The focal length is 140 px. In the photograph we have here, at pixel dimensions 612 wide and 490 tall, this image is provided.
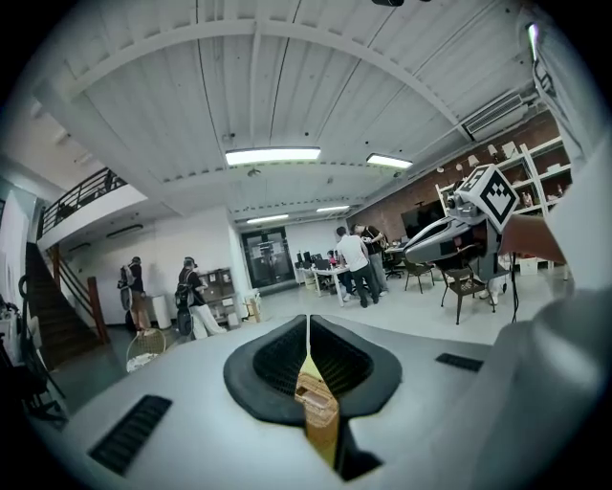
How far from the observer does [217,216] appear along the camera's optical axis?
10.392ft

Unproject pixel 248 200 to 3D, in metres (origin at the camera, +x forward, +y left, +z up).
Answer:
(3.502, 1.497, 1.126)

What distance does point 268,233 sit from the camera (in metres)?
5.23

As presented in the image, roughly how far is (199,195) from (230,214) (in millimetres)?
1286

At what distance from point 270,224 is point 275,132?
11.452 ft

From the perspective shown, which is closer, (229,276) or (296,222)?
(229,276)

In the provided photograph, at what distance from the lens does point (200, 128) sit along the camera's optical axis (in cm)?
122.2

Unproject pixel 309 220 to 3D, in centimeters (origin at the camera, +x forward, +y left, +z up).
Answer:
(537.7, -11.8, 88.4)

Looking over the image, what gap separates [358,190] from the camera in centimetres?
453.4

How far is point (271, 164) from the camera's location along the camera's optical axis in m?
2.38

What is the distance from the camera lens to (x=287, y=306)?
3568 millimetres

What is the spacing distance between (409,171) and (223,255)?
5530mm

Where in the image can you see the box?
[316,401]

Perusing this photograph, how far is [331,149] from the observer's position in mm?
2306

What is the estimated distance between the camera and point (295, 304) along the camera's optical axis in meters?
3.62

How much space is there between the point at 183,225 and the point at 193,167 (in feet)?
5.82

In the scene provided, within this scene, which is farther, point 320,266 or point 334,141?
point 320,266
